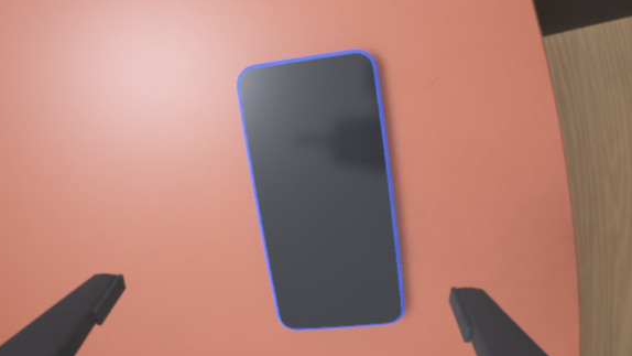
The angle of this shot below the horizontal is 75°.
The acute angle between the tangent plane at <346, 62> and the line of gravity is 90°.
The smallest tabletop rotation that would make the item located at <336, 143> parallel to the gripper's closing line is 81°.
